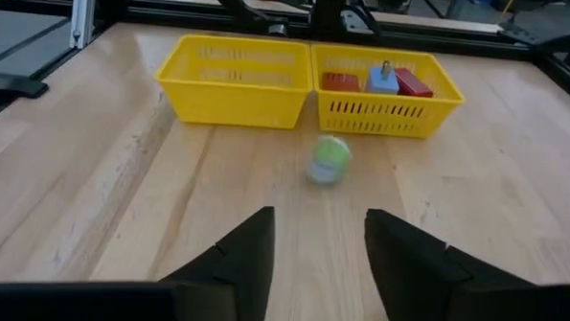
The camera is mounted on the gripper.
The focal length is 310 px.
Prompt: distance from the spot at column 569, row 211 to the spot at column 278, row 272, in inches? Round it. Number only.
Response: 11

Prompt: Check: the spot at column 302, row 185 nearer than 8 in to camera? (yes/no)
Response: No.

Prompt: What's the distance between the spot at column 253, row 169 and the spot at column 123, row 87, in inches? Round it. Number only.
Response: 8

